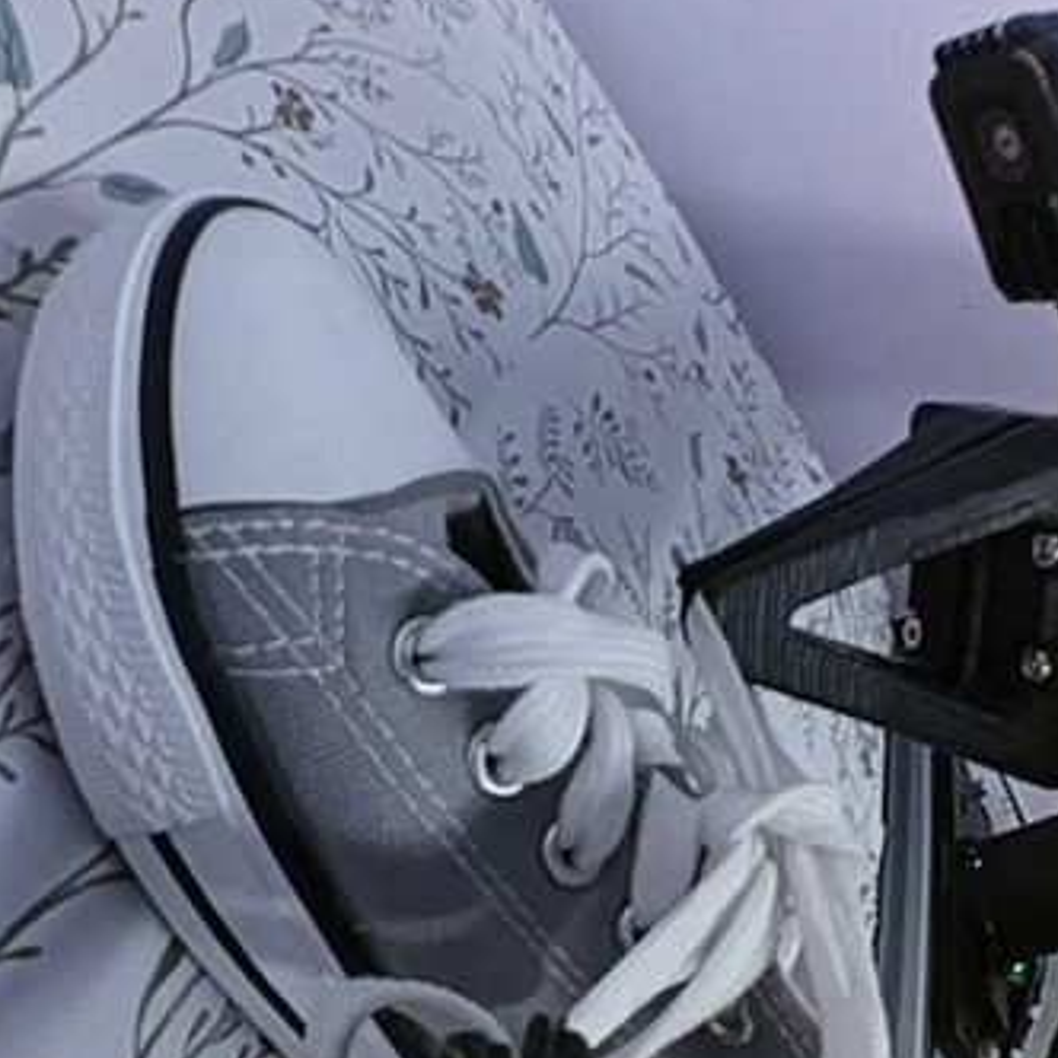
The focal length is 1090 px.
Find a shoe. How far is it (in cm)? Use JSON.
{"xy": [384, 747], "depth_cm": 12.2}
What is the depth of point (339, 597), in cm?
12.5
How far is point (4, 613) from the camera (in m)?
0.134
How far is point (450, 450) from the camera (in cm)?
15.9
